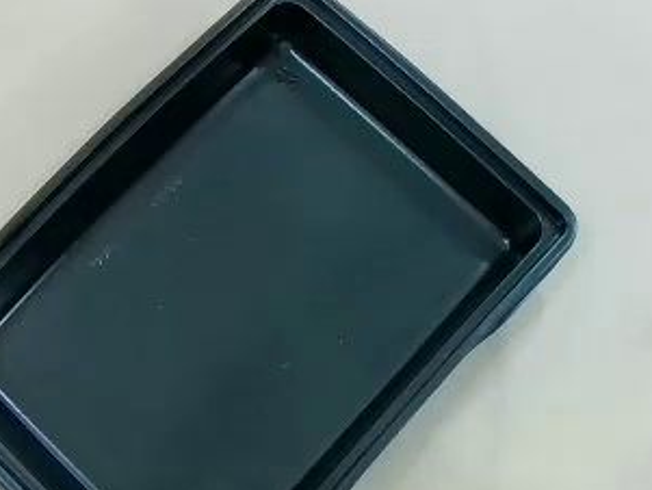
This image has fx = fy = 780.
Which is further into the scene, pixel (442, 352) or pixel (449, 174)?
pixel (449, 174)

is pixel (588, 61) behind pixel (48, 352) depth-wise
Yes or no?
yes

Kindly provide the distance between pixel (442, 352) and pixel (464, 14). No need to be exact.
roughly 0.14 m

